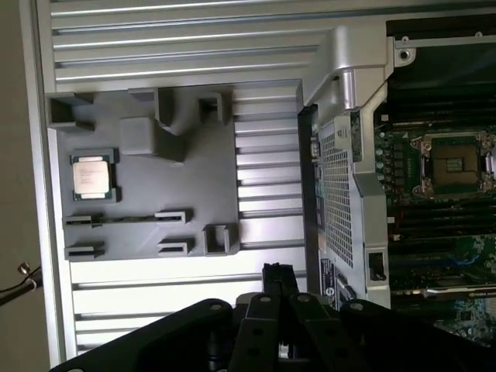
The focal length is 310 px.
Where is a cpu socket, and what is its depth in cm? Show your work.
Position in the image: (457, 160)
Endpoints: (453, 133), (455, 197)
Size in the image = sqrt((455 - 453)**2 + (197 - 133)**2) = 64 px
True size ~ 7.5 cm
Distance from the camera = focal length * true size / size in the image = 310 * 7.5 / 64 = 36.3 cm
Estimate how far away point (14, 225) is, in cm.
115.0
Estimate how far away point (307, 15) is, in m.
0.369
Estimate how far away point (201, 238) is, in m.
0.330
